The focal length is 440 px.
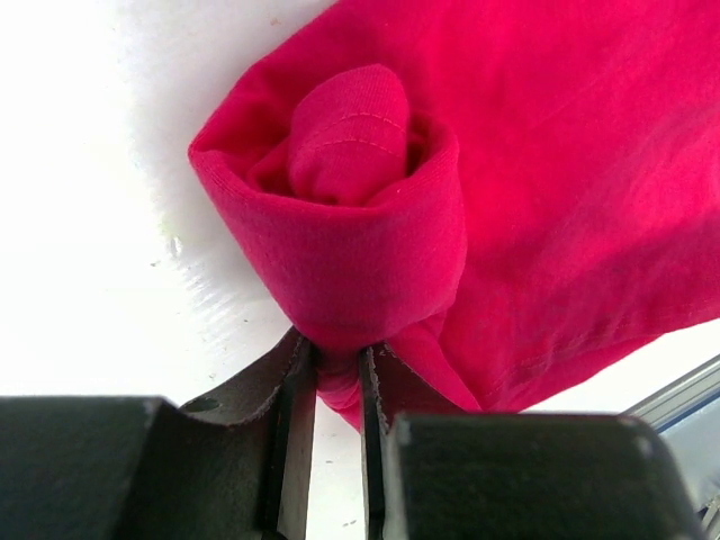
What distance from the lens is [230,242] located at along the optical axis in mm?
139

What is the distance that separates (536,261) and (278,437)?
0.465 feet

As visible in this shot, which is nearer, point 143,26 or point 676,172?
point 143,26

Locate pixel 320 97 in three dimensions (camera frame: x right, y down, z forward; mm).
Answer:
(-10, -45, 111)

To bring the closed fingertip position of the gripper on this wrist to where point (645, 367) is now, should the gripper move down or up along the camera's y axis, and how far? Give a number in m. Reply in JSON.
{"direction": "down", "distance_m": 0.050}

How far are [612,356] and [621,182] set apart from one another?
120 mm

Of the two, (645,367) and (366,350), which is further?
(645,367)

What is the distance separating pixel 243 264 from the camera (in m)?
0.146

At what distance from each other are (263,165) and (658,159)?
0.154 metres

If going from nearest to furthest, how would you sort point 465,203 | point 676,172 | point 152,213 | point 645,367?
point 152,213 < point 465,203 < point 676,172 < point 645,367

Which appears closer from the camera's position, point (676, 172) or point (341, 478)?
point (676, 172)

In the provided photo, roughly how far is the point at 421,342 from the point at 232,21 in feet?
0.391

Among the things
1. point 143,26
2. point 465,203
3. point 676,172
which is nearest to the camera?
point 143,26

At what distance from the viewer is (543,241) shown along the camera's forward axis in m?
0.174

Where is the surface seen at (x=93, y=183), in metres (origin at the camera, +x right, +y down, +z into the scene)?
(-0.070, -0.024, 0.115)

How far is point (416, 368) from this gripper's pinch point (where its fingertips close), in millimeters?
34

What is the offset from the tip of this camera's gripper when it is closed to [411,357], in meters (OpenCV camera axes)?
(0.025, 0.013, 0.010)

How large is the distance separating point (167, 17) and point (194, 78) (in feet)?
0.046

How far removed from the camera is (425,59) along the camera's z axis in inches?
4.71

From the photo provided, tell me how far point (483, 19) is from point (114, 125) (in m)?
0.101

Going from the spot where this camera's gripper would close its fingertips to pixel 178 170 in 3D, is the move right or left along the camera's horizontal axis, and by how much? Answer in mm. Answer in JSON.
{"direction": "left", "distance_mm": 44}

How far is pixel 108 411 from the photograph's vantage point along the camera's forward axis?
33 millimetres

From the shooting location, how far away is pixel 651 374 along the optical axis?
1.055 ft

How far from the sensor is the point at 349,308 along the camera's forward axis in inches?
4.57

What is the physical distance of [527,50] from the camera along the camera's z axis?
0.127 m

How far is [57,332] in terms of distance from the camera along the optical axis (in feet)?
0.449

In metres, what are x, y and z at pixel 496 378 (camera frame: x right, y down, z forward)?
(0.070, 0.053, 0.222)
